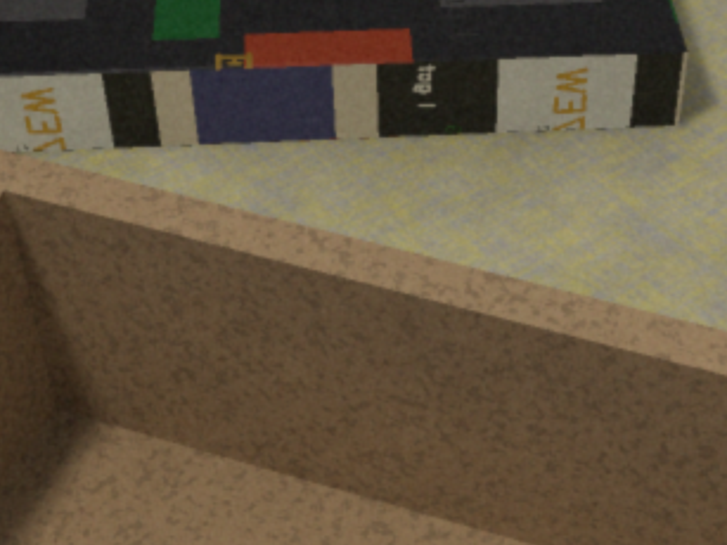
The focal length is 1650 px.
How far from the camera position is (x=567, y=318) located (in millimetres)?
336

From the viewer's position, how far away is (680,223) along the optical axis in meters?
0.468

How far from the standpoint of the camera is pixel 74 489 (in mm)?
401

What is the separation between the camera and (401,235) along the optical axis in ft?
1.535

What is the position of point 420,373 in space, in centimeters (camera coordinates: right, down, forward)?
(1.2, 2.2, 35.8)

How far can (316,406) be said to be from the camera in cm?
38.0

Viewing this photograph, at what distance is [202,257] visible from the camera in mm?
360

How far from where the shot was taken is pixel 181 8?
501 millimetres

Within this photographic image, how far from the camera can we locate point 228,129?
495 millimetres

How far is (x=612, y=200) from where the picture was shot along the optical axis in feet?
1.563
